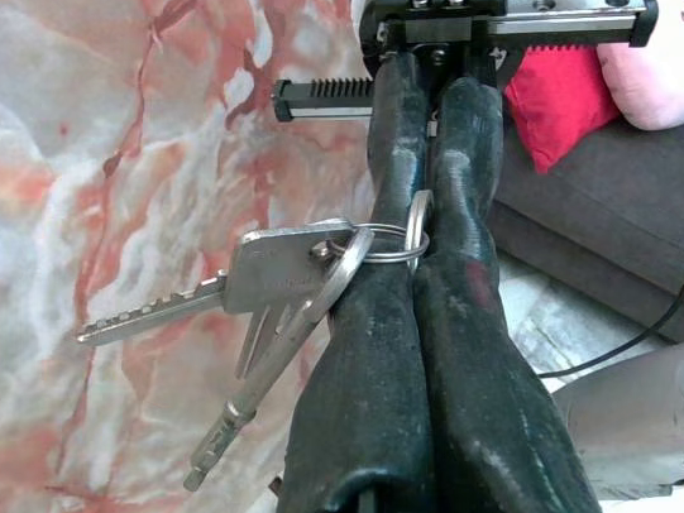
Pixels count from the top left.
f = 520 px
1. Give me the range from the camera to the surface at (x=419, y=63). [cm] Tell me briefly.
The surface at (x=419, y=63) sits 14.6 cm from the camera.
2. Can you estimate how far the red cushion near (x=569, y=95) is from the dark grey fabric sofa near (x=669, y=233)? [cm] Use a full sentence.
distance from the dark grey fabric sofa near (x=669, y=233) to the red cushion near (x=569, y=95) is roughly 31.7 cm
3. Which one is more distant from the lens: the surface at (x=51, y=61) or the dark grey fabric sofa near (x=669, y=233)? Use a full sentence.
When the surface at (x=51, y=61) and the dark grey fabric sofa near (x=669, y=233) are compared by camera distance, the farther is the dark grey fabric sofa near (x=669, y=233).
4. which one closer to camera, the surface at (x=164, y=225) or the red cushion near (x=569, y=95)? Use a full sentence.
Depth-wise, of the surface at (x=164, y=225) and the red cushion near (x=569, y=95), the nearer is the surface at (x=164, y=225).
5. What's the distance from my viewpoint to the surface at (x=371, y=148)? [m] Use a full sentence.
From where the picture was taken, the surface at (x=371, y=148) is about 0.124 m away.
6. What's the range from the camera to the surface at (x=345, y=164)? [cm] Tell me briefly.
The surface at (x=345, y=164) sits 50.6 cm from the camera.
